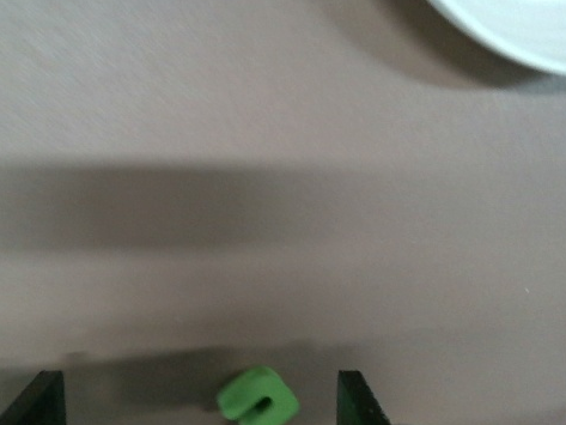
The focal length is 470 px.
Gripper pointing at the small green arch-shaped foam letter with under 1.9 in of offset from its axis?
yes
